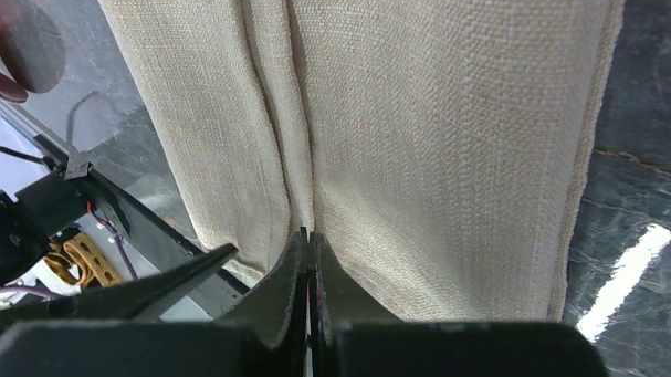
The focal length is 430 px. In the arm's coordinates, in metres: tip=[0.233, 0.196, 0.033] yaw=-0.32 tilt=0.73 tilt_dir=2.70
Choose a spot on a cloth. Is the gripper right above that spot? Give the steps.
Cloth: at (381, 82)
Going straight down, the gripper lands at: (339, 215)
Offset right in the picture ≈ 0.012 m
Offset up in the picture ≈ 0.062 m
Picture right, in the arm's axes = (cos(yaw), sin(yaw)) = (cos(-0.32), sin(-0.32)) = (0.949, -0.315)
Picture up, in the arm's axes = (-sin(yaw), cos(yaw)) = (0.315, 0.949)
Move = offset right × picture right + offset up × picture up = 0.012 × (0.949, -0.315) + 0.062 × (0.315, 0.949) = (0.031, 0.055) m
Goal = tip + move = (0.233, 0.196) + (0.031, 0.055) = (0.264, 0.251) m
Distance to move = √(0.031² + 0.055²) = 0.063 m
Lined up (within 0.02 m)? 0.063 ≥ 0.02, so no
